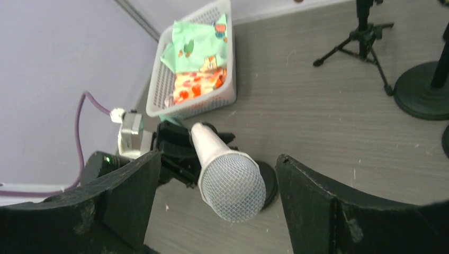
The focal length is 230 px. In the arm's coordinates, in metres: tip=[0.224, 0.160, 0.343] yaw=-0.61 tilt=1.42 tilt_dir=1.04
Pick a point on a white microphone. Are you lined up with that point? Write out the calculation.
White microphone: at (231, 184)
Going straight down, the gripper lands at: (225, 162)
Gap right in the image ≈ 0.003 m
Gap up in the image ≈ -0.016 m
Image right, in the arm's axes = (cos(yaw), sin(yaw)) = (cos(-0.61), sin(-0.61)) = (0.820, -0.573)
Image up, in the arm's axes = (-sin(yaw), cos(yaw)) = (0.573, 0.820)
Move = gap right × image right + gap up × image up = 0.003 × (0.820, -0.573) + (-0.016) × (0.573, 0.820) = (-0.007, -0.015) m
Goal = tip + move = (0.224, 0.160) + (-0.007, -0.015) = (0.217, 0.145) m
Distance to move = √((-0.007)² + (-0.015)²) = 0.017 m
Lined up (within 0.02 m)? 0.017 < 0.02, so yes
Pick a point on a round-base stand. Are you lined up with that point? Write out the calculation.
Round-base stand: at (423, 100)
Going straight down, the gripper lands at: (225, 162)
Gap right in the image ≈ 0.212 m
Gap up in the image ≈ 0.169 m
Image right, in the arm's axes = (cos(yaw), sin(yaw)) = (cos(-0.61), sin(-0.61)) = (0.820, -0.573)
Image up, in the arm's axes = (-sin(yaw), cos(yaw)) = (0.573, 0.820)
Move = gap right × image right + gap up × image up = 0.212 × (0.820, -0.573) + 0.169 × (0.573, 0.820) = (0.271, 0.017) m
Goal = tip + move = (0.224, 0.160) + (0.271, 0.017) = (0.495, 0.177) m
Distance to move = √(0.271² + 0.017²) = 0.272 m
Lined up (within 0.02 m)? 0.272 ≥ 0.02, so no
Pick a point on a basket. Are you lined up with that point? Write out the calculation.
Basket: at (222, 97)
Going straight down, the gripper lands at: (225, 162)
Gap right in the image ≈ -0.147 m
Gap up in the image ≈ 0.287 m
Image right, in the arm's axes = (cos(yaw), sin(yaw)) = (cos(-0.61), sin(-0.61)) = (0.820, -0.573)
Image up, in the arm's axes = (-sin(yaw), cos(yaw)) = (0.573, 0.820)
Move = gap right × image right + gap up × image up = -0.147 × (0.820, -0.573) + 0.287 × (0.573, 0.820) = (0.044, 0.320) m
Goal = tip + move = (0.224, 0.160) + (0.044, 0.320) = (0.268, 0.480) m
Distance to move = √(0.044² + 0.320²) = 0.323 m
Lined up (within 0.02 m)? 0.323 ≥ 0.02, so no
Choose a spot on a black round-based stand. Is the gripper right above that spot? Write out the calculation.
Black round-based stand: at (267, 171)
Going straight down, the gripper lands at: (225, 162)
Gap right in the image ≈ -0.075 m, after correcting for the viewing angle (in raw pixels, the point is right of the landing spot)
Gap up in the image ≈ 0.104 m, after correcting for the viewing angle (in raw pixels, the point is below the landing spot)
Image right, in the arm's axes = (cos(yaw), sin(yaw)) = (cos(-0.61), sin(-0.61)) = (0.820, -0.573)
Image up, in the arm's axes = (-sin(yaw), cos(yaw)) = (0.573, 0.820)
Move = gap right × image right + gap up × image up = -0.075 × (0.820, -0.573) + 0.104 × (0.573, 0.820) = (-0.002, 0.128) m
Goal = tip + move = (0.224, 0.160) + (-0.002, 0.128) = (0.222, 0.288) m
Distance to move = √((-0.002)² + 0.128²) = 0.128 m
Lined up (within 0.02 m)? 0.128 ≥ 0.02, so no
